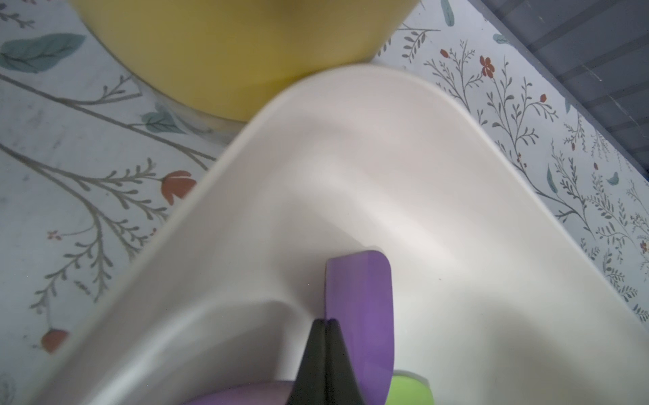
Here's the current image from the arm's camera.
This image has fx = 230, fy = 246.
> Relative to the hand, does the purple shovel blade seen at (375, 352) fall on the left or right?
right
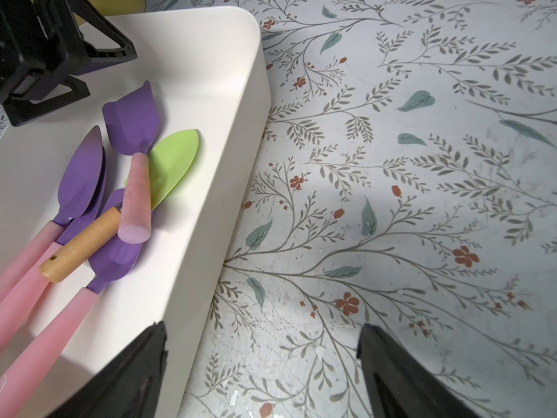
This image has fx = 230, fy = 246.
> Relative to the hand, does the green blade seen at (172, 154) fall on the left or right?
left
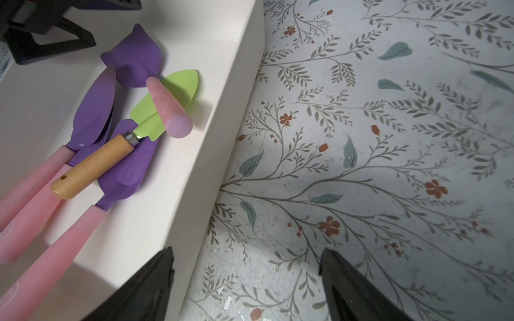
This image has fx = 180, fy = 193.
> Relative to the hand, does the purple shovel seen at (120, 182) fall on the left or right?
left
